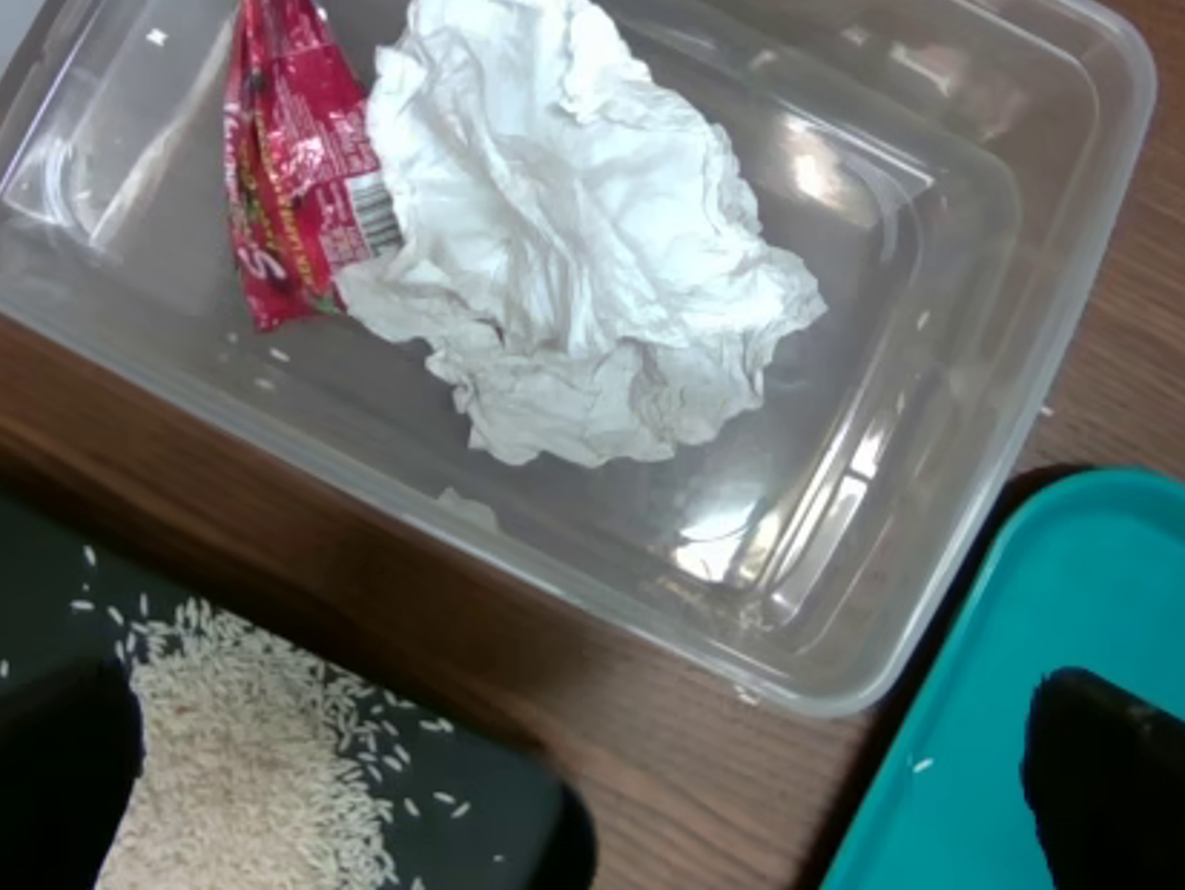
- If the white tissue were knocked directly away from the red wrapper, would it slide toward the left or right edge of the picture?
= right
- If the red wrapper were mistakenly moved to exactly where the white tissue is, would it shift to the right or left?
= right
